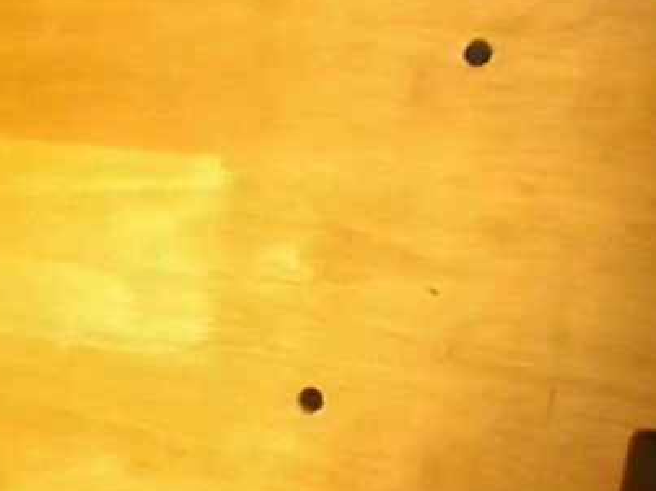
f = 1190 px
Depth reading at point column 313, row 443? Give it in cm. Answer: around 43.3 centimeters
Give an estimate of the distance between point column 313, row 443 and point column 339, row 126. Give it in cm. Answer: around 11.4 centimeters
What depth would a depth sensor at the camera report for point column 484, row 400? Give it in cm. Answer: around 42.6 centimeters
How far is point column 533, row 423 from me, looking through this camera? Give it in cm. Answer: around 42.3 centimeters
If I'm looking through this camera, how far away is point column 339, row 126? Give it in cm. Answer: around 43.8 centimeters
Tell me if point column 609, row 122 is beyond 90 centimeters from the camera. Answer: no
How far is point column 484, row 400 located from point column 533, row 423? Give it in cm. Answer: around 1.7 centimeters
